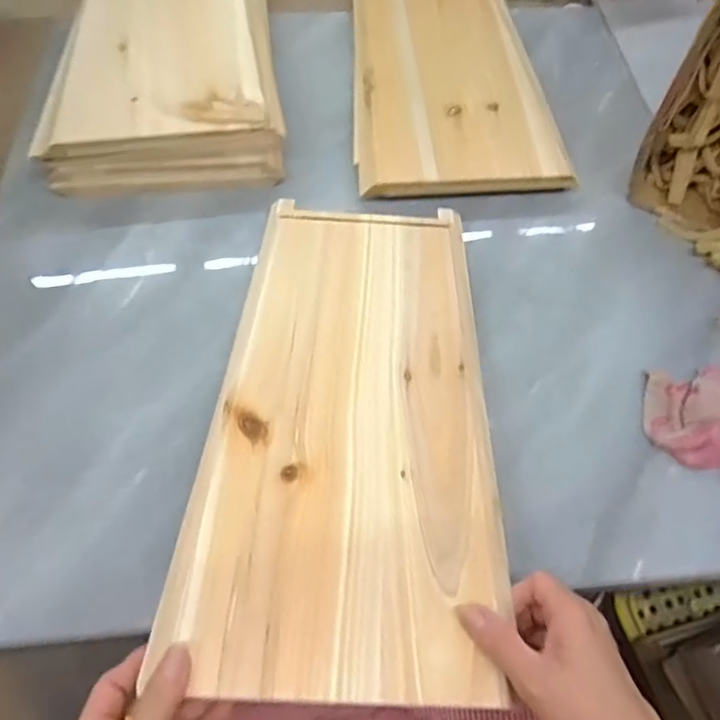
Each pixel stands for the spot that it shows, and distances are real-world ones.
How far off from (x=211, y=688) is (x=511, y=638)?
19.3 cm

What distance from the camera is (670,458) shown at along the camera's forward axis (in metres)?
0.51

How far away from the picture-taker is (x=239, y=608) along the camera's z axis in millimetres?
401

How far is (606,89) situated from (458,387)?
1.630 ft

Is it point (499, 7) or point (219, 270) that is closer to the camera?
point (219, 270)

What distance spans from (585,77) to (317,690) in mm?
753

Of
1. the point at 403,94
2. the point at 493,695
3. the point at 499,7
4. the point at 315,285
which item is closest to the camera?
the point at 493,695

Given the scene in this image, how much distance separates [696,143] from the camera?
1.946 feet

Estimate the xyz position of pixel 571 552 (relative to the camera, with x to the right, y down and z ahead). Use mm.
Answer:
(174, 157, 475)

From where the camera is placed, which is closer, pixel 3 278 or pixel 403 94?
pixel 3 278

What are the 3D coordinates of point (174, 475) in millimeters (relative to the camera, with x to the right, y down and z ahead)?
(-163, 101, 518)

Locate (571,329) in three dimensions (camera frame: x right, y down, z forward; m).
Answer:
(0.216, -0.031, 0.580)

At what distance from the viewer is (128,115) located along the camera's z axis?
1.968 ft

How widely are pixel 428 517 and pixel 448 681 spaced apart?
10.6 centimetres

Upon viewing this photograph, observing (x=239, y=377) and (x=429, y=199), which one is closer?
(x=239, y=377)

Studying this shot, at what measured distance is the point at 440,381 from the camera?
1.623ft

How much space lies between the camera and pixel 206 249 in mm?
621

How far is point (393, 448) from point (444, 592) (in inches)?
4.39

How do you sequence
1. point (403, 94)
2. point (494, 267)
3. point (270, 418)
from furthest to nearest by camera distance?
point (403, 94), point (494, 267), point (270, 418)

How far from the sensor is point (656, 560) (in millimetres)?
475

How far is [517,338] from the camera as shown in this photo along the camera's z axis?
1.900 ft

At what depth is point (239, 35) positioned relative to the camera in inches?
26.51

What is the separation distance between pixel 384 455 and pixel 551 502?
0.16 m
